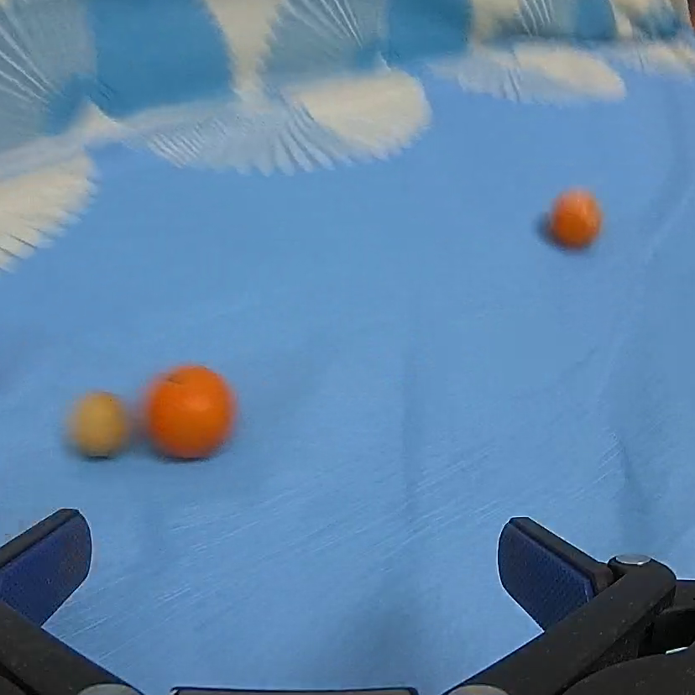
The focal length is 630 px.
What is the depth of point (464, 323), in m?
0.303
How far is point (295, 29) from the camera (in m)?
0.531
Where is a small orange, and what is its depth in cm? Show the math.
Pixel: (190, 404)
Edges: (189, 366), (189, 458)
Size in pixels = 458 - 366 = 92 px
Real size ≈ 3.7 cm
Distance = focal length · real size / size in pixels = 630 · 3.7 / 92 = 25.3 cm
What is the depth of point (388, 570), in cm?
20.9
